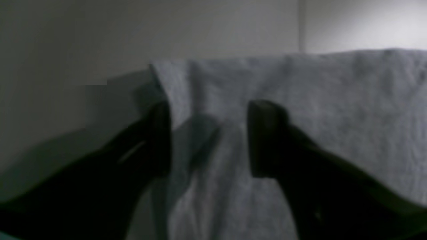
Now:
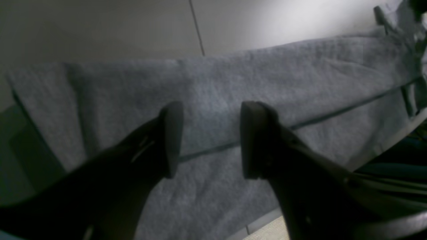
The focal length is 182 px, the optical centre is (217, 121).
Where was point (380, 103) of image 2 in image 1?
out of view
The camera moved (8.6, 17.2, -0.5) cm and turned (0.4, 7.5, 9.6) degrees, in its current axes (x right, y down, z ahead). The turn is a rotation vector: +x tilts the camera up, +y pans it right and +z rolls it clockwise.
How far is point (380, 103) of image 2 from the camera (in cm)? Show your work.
Match in image 1: out of view, so can't triangulate
Depth ≈ 26.0 cm
